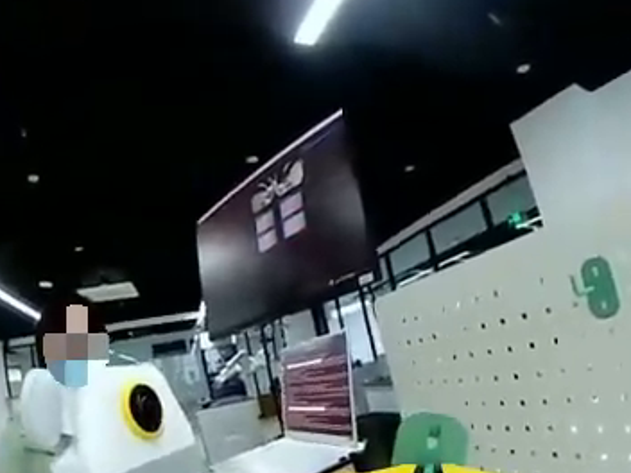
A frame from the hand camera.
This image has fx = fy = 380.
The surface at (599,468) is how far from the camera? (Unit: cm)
About 19.1 centimetres
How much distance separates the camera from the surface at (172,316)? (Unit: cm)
About 546.7 centimetres
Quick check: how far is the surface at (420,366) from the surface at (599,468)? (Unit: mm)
About 239 millimetres
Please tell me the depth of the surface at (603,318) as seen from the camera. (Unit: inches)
About 8.1 inches
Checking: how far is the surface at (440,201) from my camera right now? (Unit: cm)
About 421.7 centimetres
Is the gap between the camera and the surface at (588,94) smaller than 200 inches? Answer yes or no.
Yes
